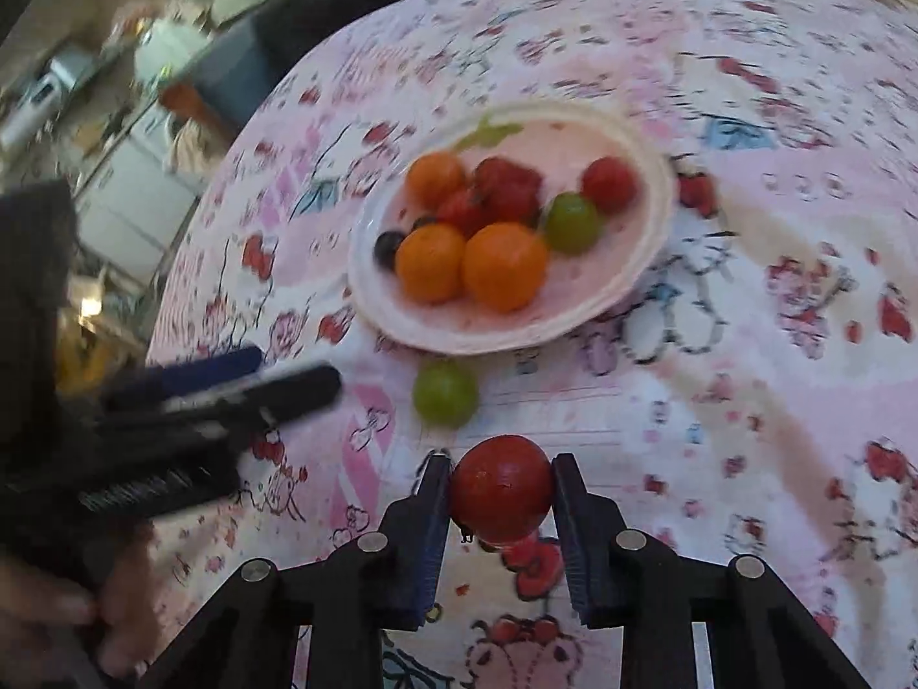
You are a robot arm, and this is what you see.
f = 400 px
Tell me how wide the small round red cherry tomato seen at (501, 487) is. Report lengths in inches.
1.1 inches
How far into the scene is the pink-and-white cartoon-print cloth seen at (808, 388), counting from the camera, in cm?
13.5 centimetres
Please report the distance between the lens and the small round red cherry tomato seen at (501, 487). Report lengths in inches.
4.1 inches
